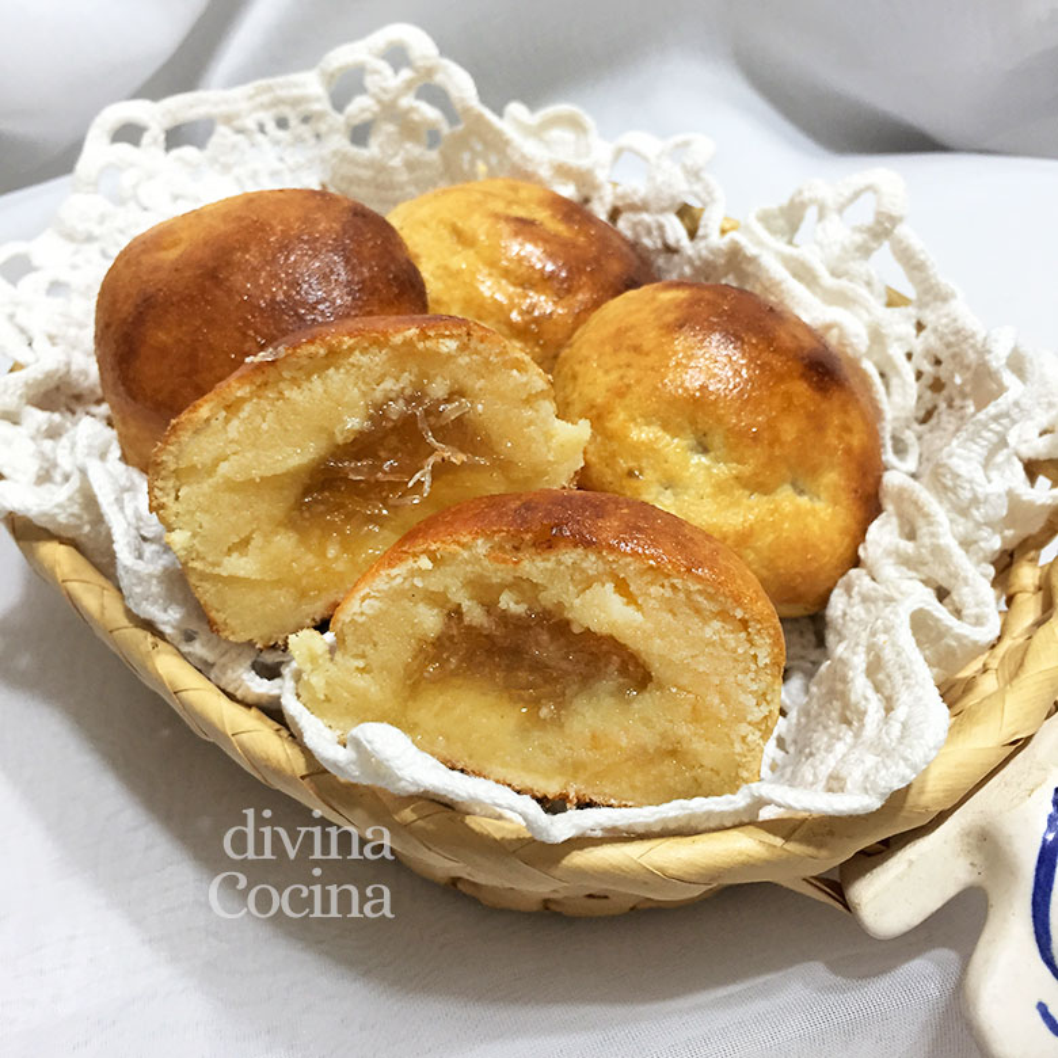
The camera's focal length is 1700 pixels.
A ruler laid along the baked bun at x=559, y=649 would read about 7.7 cm.
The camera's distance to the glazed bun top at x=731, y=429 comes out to 30.8 cm.
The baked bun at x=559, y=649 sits 27.2 cm from the camera.
